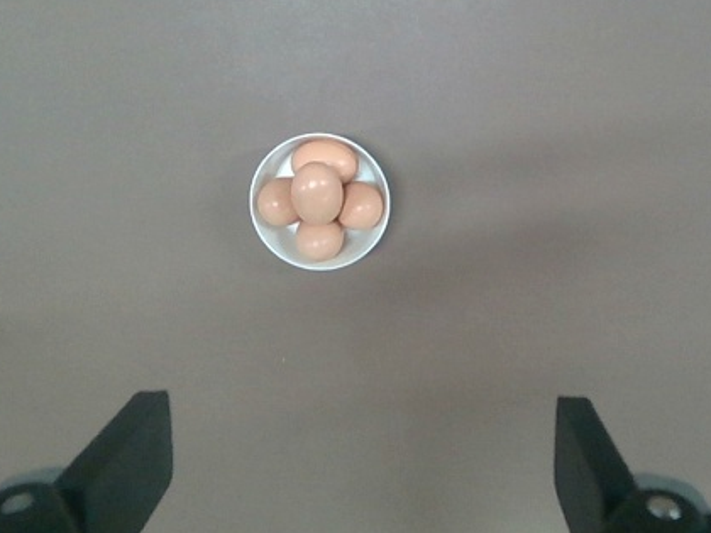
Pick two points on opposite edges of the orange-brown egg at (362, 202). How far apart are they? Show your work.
Actual size ≈ 3.8 cm
Endpoints: (357, 228), (367, 185)
Size in pixels = √((367 - 357)² + (228 - 185)²) = 44 px
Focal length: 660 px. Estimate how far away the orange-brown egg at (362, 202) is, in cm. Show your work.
Distance = focal length × actual size / size in pixels = 660 × 3.8 / 44 = 57.0 cm
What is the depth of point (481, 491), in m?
0.648
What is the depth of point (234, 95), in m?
0.589
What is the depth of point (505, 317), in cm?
62.2
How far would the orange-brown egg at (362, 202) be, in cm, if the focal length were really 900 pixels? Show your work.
Distance = focal length × actual size / size in pixels = 900 × 3.8 / 44 = 77.7 cm
